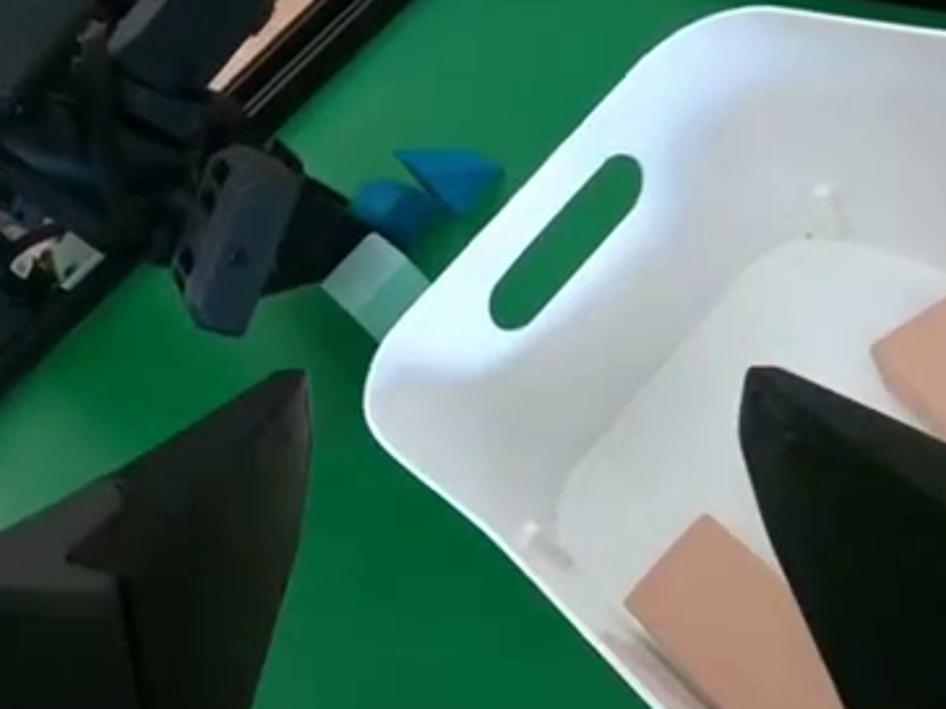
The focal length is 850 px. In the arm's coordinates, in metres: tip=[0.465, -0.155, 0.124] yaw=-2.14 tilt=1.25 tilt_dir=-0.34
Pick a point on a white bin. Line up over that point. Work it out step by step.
White bin: at (647, 126)
Where the gripper would land: (783, 673)
Gap right in the image ≈ 0.017 m (measured parallel to the ground, though from here the point appears left of the landing spot)
Gap up in the image ≈ 0.113 m
Image right, in the arm's axes = (cos(yaw), sin(yaw)) = (cos(-2.14), sin(-2.14)) = (-0.539, -0.842)
Image up, in the arm's axes = (-sin(yaw), cos(yaw)) = (0.842, -0.539)
Move = gap right * image right + gap up * image up = 0.017 * (-0.539, -0.842) + 0.113 * (0.842, -0.539) = (0.086, -0.075) m
Target = tip + move = (0.465, -0.155) + (0.086, -0.075) = (0.551, -0.230) m
Length of the move = sqrt(0.086^2 + (-0.075)^2) = 0.114 m
Lined up to begin with (within 0.02 m)? 0.114 >= 0.02, so no
